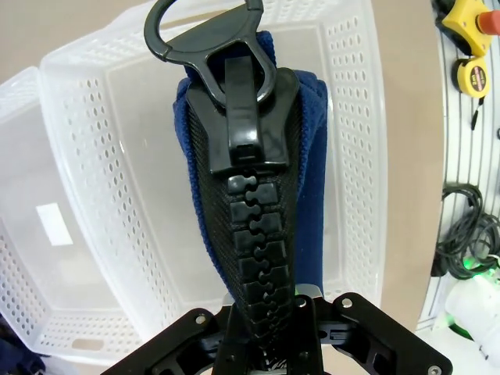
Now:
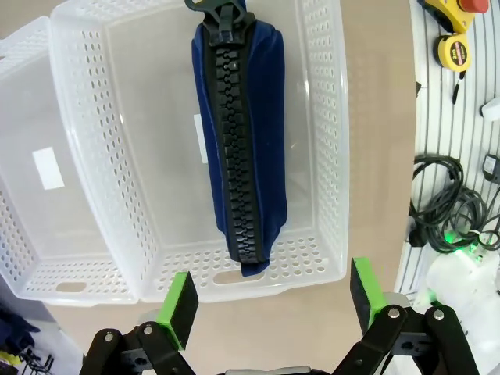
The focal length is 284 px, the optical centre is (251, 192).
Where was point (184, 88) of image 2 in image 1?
hidden
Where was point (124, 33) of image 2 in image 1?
[128, 80]
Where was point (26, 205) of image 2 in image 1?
[33, 259]
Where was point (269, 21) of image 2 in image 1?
[291, 63]
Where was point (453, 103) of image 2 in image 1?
[472, 129]
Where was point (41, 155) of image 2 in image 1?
[45, 210]
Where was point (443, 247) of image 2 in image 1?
[462, 273]
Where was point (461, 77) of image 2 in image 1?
[480, 103]
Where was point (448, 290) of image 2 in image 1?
[466, 314]
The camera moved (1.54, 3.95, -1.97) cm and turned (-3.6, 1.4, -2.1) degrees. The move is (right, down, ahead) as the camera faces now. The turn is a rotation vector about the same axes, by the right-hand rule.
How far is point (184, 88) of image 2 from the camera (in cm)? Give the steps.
Match in image 1: hidden, so can't triangulate
Estimated depth: about 25.0 cm
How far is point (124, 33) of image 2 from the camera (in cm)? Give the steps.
Match in image 1: (128, 80)
Lens distortion: too large to triangulate
Estimated depth: about 22.1 cm
